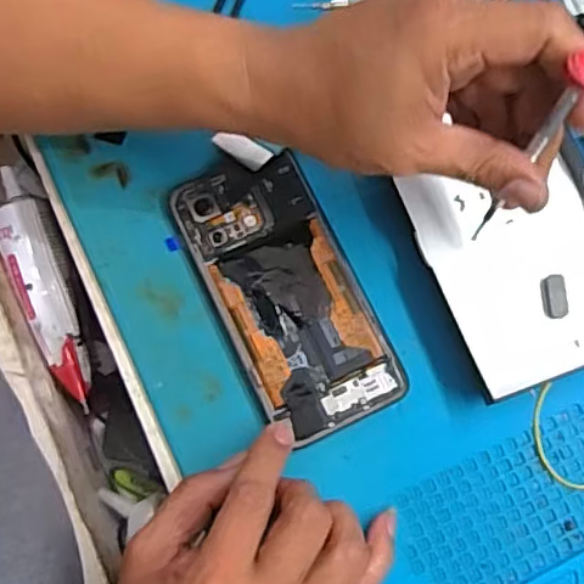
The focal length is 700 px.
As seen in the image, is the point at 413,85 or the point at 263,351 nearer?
the point at 413,85

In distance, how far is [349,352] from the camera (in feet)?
1.241

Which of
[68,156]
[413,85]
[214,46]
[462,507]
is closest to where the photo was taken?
[413,85]

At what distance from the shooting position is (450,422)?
375 millimetres

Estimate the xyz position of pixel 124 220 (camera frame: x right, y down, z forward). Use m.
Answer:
(-0.096, -0.040, 0.409)

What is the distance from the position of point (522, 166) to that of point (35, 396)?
298mm

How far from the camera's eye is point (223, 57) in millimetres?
317

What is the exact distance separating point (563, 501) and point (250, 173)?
247mm

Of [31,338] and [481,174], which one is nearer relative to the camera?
[481,174]

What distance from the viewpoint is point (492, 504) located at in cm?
36.4

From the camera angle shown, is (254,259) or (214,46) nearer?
(214,46)

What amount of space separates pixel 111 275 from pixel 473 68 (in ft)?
0.736

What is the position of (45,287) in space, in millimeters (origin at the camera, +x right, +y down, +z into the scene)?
(-154, -2, 446)

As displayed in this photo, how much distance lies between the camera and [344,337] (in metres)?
0.380

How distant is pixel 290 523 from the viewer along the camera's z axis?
312 millimetres

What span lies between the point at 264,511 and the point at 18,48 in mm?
240

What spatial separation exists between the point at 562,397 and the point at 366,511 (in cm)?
12.2

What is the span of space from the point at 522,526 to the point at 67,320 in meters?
0.292

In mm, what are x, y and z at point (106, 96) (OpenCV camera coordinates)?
(-88, -92, 339)

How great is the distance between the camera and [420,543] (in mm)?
360

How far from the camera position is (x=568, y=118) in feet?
0.944

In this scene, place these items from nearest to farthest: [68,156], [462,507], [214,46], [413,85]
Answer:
[413,85] → [214,46] → [462,507] → [68,156]

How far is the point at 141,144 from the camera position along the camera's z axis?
0.421 m
